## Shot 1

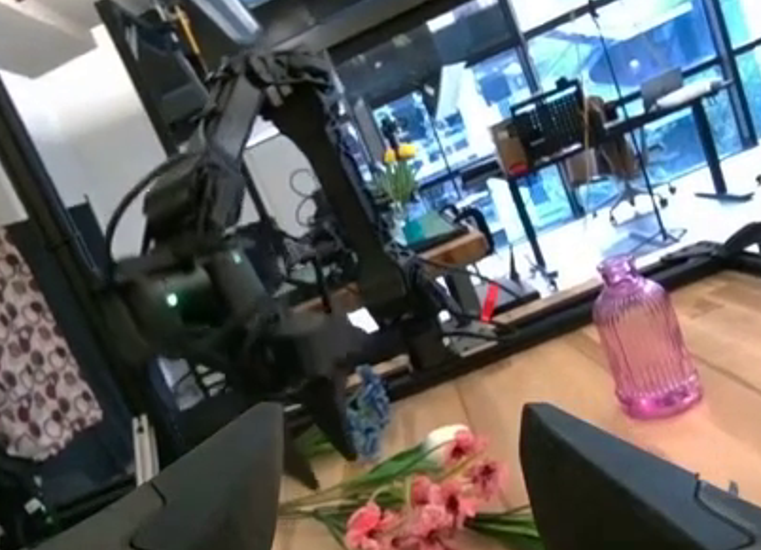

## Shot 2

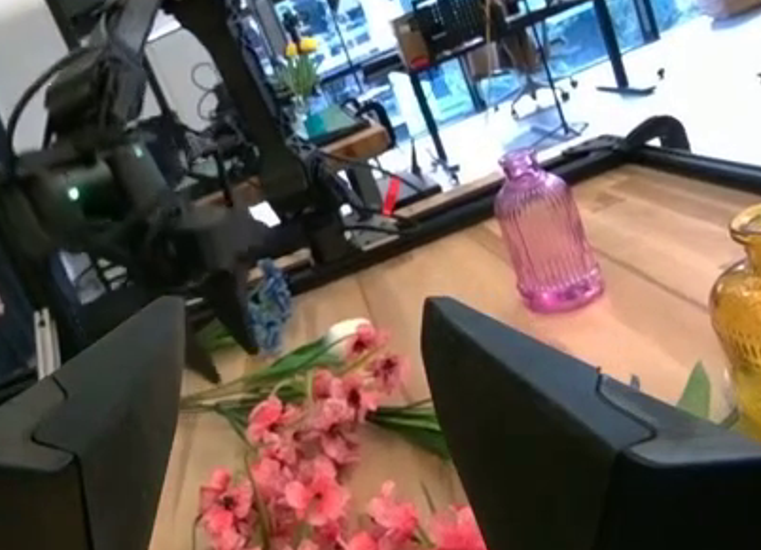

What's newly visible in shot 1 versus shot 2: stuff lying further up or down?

up

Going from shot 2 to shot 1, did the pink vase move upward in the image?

no

